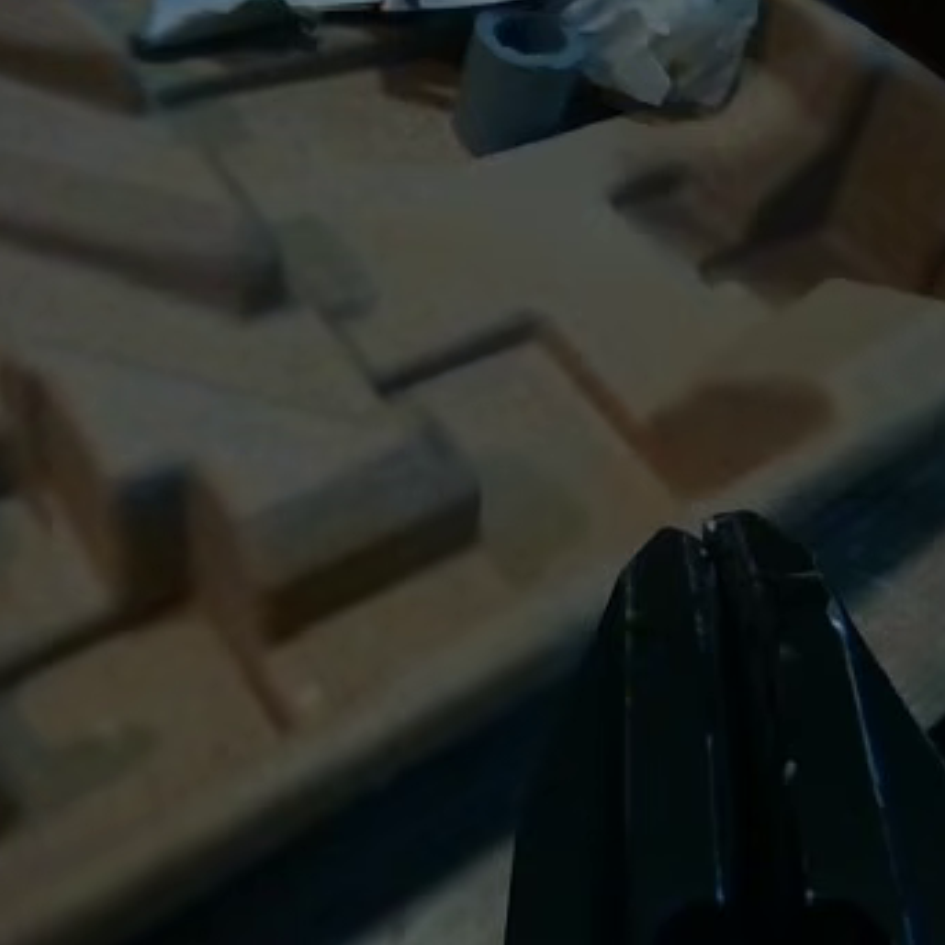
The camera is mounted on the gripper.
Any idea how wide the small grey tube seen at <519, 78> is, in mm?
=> Approximately 27 mm.
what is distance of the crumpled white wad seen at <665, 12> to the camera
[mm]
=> Approximately 276 mm.
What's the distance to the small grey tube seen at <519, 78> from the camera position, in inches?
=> Approximately 10.4 in.
